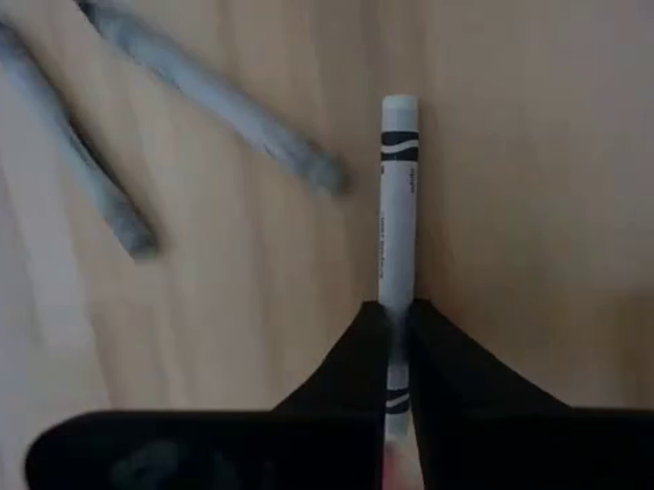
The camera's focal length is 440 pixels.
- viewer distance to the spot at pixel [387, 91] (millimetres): 99
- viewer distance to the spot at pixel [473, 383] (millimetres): 65
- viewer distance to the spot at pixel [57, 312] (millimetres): 141
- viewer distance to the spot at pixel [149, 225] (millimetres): 125
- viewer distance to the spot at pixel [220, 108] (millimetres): 111
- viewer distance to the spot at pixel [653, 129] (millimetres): 83
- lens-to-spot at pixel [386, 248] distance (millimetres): 100
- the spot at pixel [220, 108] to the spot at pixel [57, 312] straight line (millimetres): 84
